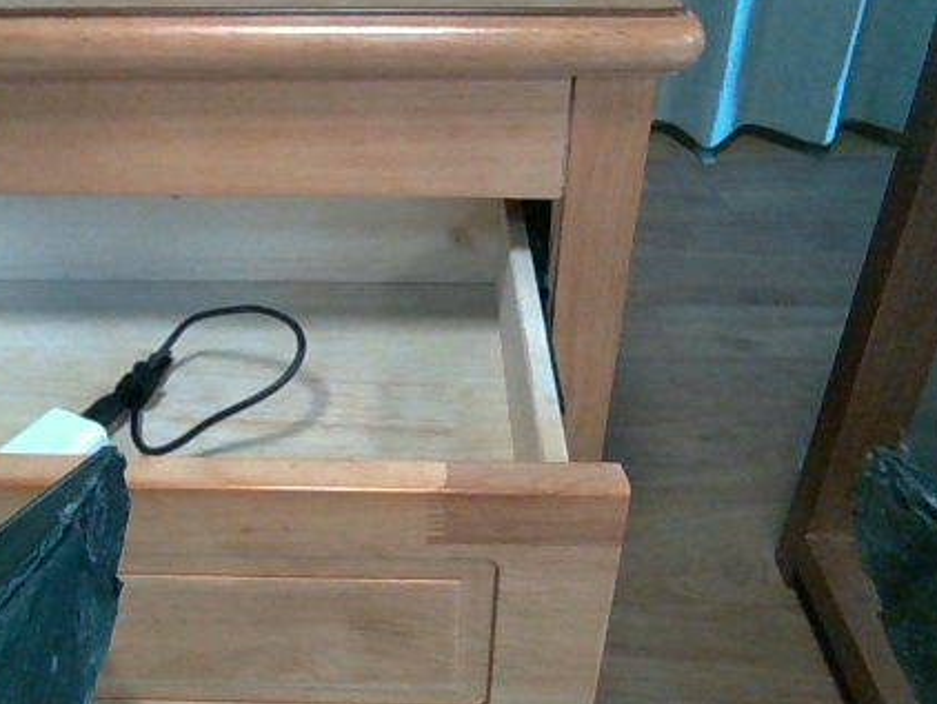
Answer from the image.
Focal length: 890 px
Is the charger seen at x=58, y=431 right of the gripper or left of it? left
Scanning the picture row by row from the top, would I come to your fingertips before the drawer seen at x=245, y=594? yes
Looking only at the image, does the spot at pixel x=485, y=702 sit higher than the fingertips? no
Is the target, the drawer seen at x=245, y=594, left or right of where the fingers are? left
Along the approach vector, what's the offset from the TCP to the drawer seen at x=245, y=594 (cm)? 12.4cm
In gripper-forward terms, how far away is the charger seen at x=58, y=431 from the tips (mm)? 246mm
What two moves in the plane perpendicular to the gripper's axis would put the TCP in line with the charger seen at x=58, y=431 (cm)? 17.1cm to the left, 20.5cm down
